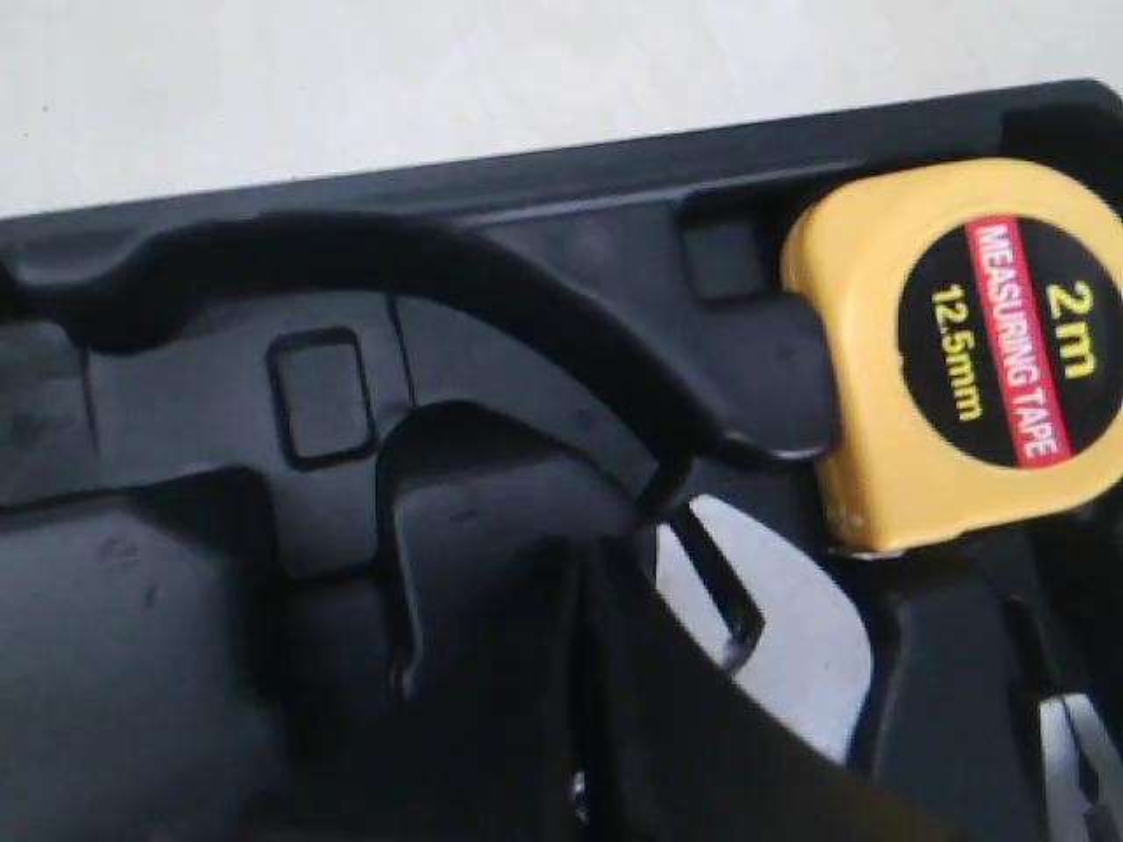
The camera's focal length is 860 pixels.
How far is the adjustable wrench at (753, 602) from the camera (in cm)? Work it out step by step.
Physical size ≈ 3.5 cm
Opposite edges: (668, 526), (864, 703)
Size in the image = sqrt((864 - 668)^2 + (703 - 526)^2) = 264 px
Depth = focal length * physical size / size in the image = 860 * 3.5 / 264 = 11.4 cm
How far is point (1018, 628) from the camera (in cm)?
14.1
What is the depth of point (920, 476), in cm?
12.2
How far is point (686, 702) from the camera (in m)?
0.075
